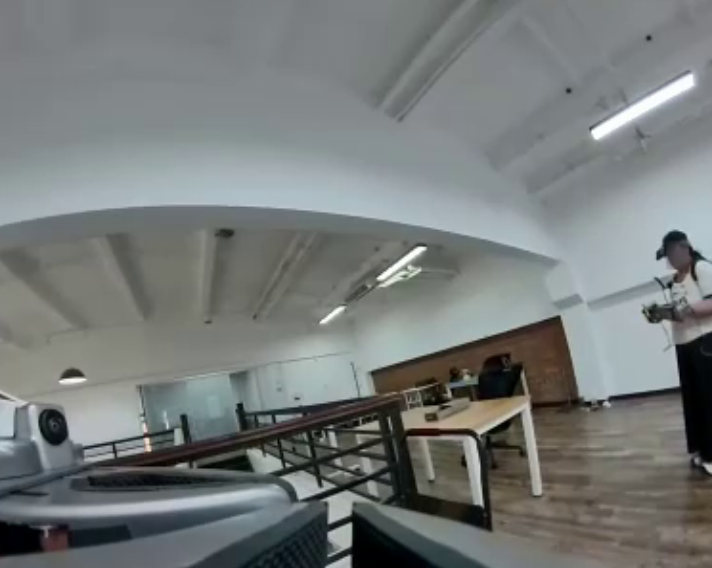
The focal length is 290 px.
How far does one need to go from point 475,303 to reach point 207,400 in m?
6.48

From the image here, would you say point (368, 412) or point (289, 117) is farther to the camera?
point (289, 117)

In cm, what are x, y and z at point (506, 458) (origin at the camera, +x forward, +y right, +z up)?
(249.2, 162.9, -171.4)

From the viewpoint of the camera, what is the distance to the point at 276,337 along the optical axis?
701.9cm

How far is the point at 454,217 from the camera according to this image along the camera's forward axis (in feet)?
8.50

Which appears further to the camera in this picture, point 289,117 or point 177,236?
point 177,236

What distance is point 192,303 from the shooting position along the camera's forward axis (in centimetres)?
595.3

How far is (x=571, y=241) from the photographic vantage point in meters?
3.90

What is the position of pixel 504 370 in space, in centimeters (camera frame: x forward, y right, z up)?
(243.7, 137.3, -72.4)

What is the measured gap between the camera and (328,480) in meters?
2.35

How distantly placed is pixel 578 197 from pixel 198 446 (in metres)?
5.18

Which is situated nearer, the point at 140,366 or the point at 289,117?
the point at 289,117

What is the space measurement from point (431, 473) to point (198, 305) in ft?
19.39

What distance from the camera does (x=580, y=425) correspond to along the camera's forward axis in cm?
275.6

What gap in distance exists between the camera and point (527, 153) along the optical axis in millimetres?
3292

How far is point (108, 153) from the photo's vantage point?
1277mm

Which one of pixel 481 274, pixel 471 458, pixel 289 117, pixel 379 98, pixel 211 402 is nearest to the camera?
pixel 471 458

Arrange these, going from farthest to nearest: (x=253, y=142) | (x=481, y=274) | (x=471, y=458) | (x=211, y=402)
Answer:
(x=211, y=402) > (x=481, y=274) > (x=253, y=142) > (x=471, y=458)

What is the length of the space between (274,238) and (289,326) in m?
3.05

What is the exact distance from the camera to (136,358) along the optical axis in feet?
18.07

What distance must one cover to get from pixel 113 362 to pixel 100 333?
0.77 meters

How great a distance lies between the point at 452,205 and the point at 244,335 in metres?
5.89

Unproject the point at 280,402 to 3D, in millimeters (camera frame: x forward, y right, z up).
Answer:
(5887, -1683, -2589)
